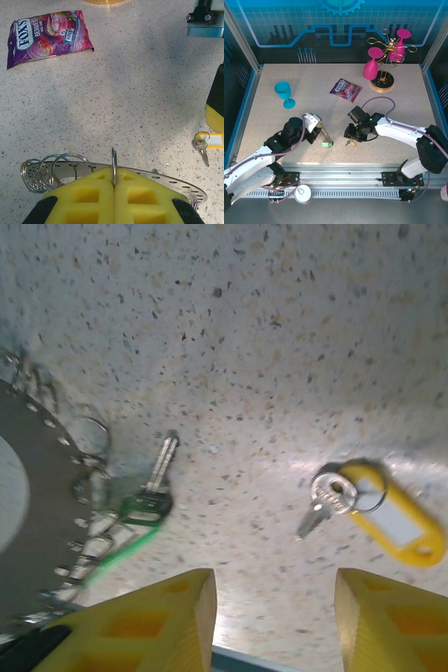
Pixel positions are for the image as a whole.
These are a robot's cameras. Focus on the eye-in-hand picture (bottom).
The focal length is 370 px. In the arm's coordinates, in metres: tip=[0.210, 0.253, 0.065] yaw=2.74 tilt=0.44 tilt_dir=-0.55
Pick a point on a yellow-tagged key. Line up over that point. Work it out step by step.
Yellow-tagged key: at (390, 516)
Spot straight below the gripper: (335, 491)
Gap right in the picture ≈ 0.021 m
Gap up in the picture ≈ -0.006 m
Picture right, in the arm's axes = (cos(yaw), sin(yaw)) = (cos(2.74), sin(2.74)) = (-0.920, 0.391)
Picture up, in the arm's axes = (-sin(yaw), cos(yaw)) = (-0.391, -0.920)
Move = gap right · picture right + gap up · picture up = 0.021 · (-0.920, 0.391) + (-0.006) · (-0.391, -0.920) = (-0.017, 0.014) m
New position = tip + move = (0.210, 0.253) + (-0.017, 0.014) = (0.193, 0.267) m
Length of the move = √((-0.017)² + 0.014²) = 0.022 m
Lined up before moving (within 0.02 m)? 0.022 ≥ 0.02, so no
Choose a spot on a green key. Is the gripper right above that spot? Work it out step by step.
Green key: at (152, 490)
Spot straight below the gripper: (335, 491)
Gap right in the picture ≈ -0.093 m
Gap up in the picture ≈ -0.021 m
Picture right, in the arm's axes = (cos(yaw), sin(yaw)) = (cos(2.74), sin(2.74)) = (-0.920, 0.391)
Picture up, in the arm's axes = (-sin(yaw), cos(yaw)) = (-0.391, -0.920)
Move = gap right · picture right + gap up · picture up = -0.093 · (-0.920, 0.391) + (-0.021) · (-0.391, -0.920) = (0.094, -0.017) m
New position = tip + move = (0.210, 0.253) + (0.094, -0.017) = (0.304, 0.236) m
Length of the move = √(0.094² + (-0.017)²) = 0.096 m
Lined up (within 0.02 m)? 0.096 ≥ 0.02, so no
